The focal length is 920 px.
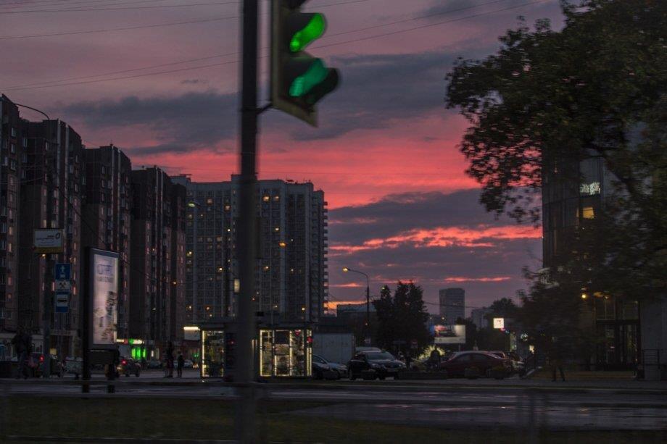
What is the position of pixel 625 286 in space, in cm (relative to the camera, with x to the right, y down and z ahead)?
(391, 86, 1238)

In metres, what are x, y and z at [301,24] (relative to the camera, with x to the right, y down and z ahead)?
(-0.25, -1.55, 7.23)

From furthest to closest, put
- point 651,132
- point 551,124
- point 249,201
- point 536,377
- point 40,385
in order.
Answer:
1. point 536,377
2. point 551,124
3. point 651,132
4. point 40,385
5. point 249,201

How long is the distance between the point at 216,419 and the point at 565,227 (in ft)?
25.3

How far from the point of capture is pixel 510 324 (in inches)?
520

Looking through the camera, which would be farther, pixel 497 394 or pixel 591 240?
pixel 591 240

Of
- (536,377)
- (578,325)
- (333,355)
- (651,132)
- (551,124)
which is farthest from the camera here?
(333,355)

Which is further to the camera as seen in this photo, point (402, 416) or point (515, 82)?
point (515, 82)

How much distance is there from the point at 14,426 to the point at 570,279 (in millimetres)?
7315

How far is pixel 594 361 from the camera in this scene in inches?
2098

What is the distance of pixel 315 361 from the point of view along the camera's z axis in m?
48.5

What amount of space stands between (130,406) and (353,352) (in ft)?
165

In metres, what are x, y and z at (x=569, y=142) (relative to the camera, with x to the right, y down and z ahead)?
(4.57, -1.54, 17.88)

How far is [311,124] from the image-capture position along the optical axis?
25.3 ft

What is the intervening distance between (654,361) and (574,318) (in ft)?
120

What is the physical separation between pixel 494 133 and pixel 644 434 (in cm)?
1204

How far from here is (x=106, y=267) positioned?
25.6 meters

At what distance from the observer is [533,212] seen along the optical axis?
1927cm

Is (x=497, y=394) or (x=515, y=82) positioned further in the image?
(x=515, y=82)

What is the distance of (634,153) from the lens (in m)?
14.4

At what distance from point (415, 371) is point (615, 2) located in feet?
113

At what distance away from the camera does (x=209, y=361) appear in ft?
131

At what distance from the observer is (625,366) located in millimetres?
53562
